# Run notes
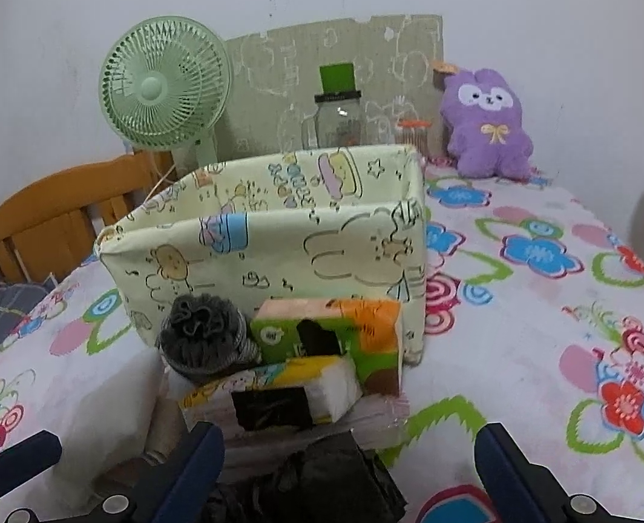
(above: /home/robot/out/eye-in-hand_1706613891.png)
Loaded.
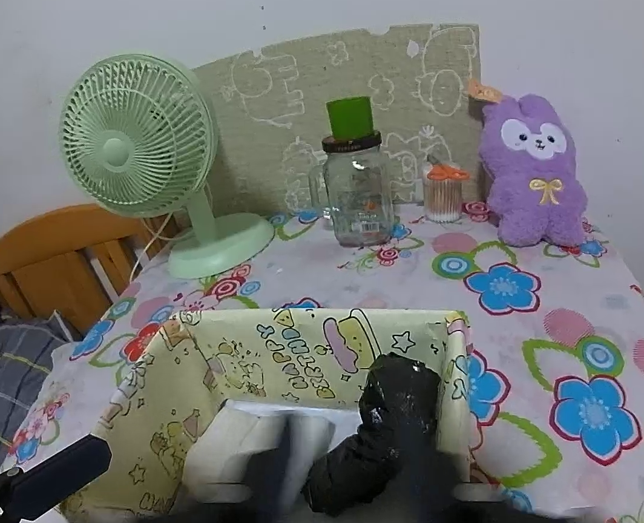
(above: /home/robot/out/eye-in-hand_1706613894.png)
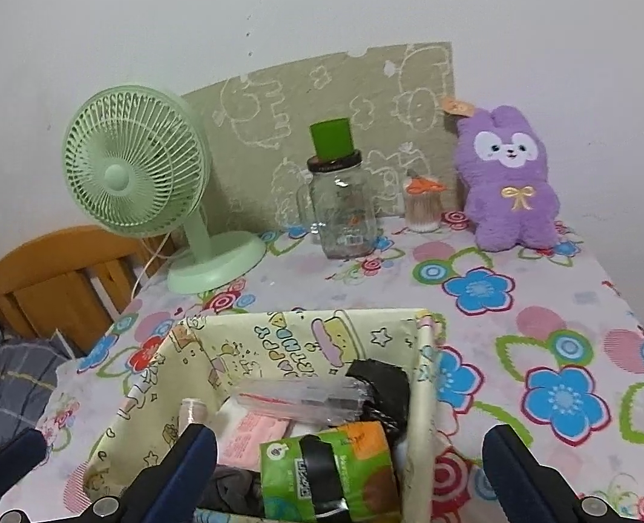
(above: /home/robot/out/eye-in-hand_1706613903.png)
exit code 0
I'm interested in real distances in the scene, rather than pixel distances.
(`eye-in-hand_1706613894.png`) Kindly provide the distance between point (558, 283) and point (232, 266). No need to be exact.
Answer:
Somewhere around 412 millimetres.
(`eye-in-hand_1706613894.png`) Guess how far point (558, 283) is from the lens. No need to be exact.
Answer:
345 millimetres.
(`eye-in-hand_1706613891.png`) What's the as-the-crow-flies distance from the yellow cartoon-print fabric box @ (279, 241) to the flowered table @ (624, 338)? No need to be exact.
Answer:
Around 236 millimetres.
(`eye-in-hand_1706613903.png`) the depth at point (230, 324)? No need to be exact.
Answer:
The camera is 268 millimetres from point (230, 324).
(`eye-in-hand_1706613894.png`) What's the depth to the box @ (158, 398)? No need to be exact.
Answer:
It's 217 millimetres away.
